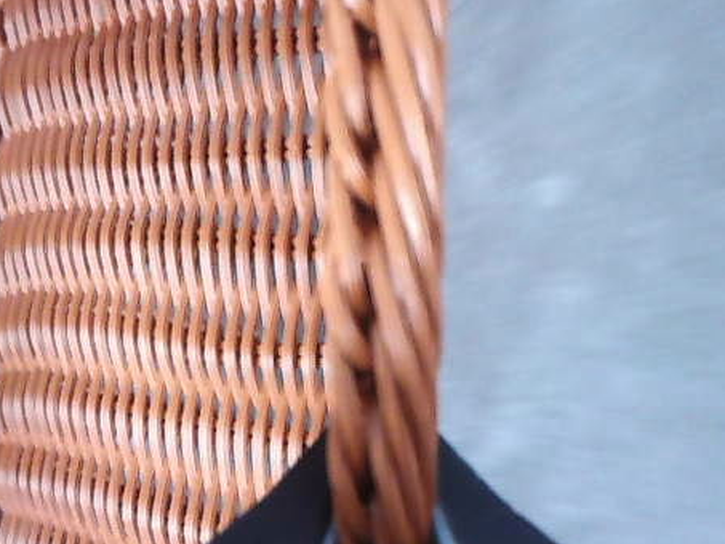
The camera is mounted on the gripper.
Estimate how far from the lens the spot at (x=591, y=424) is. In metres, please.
0.236
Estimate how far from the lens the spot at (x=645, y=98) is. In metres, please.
0.229
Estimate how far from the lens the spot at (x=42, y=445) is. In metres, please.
0.220
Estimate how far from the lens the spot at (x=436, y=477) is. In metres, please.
0.100
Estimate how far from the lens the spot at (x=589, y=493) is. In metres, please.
0.237
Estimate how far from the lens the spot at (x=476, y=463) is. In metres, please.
0.249
